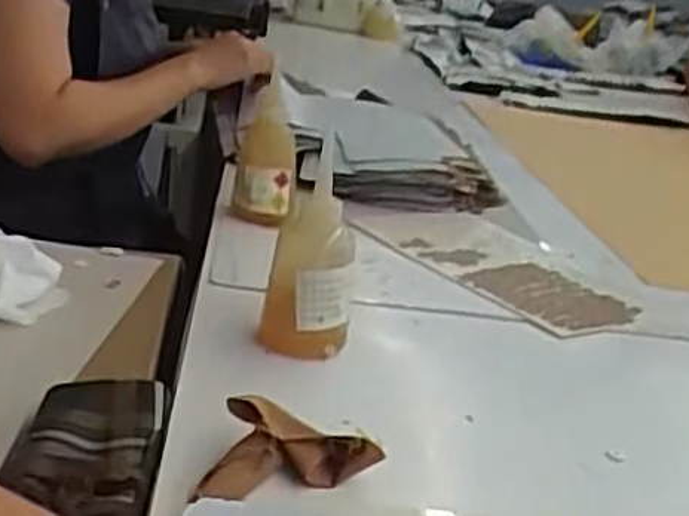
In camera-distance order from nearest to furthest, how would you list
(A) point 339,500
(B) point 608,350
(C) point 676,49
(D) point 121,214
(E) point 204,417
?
(A) point 339,500
(E) point 204,417
(B) point 608,350
(D) point 121,214
(C) point 676,49

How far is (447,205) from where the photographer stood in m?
1.052

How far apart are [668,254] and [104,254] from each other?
43.03 inches

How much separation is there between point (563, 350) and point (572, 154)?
940 millimetres

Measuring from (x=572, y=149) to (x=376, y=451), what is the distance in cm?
118.7

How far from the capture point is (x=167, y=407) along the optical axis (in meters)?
0.582

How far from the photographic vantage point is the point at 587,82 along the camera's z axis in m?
2.052

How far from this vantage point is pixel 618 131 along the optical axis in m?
1.648

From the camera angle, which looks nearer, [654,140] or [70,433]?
[70,433]

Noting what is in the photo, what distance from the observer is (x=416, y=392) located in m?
0.642

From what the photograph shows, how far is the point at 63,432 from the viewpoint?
53.7cm

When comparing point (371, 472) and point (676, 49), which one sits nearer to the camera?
point (371, 472)

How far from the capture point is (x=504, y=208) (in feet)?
3.709

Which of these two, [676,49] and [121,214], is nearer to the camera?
[121,214]

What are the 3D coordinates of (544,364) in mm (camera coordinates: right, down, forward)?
(151, 80, 722)

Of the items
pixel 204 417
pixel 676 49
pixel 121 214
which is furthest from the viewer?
pixel 676 49

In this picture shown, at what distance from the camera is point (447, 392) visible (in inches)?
25.53

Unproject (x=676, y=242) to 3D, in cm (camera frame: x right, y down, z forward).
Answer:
(56.4, -2.6, 162.8)

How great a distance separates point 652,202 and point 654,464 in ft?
3.542

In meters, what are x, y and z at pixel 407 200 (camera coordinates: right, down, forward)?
(0.070, -0.063, 1.050)

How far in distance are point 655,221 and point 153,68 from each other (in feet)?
3.106

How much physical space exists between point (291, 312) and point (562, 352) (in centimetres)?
23.2

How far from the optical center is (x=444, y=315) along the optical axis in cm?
78.4
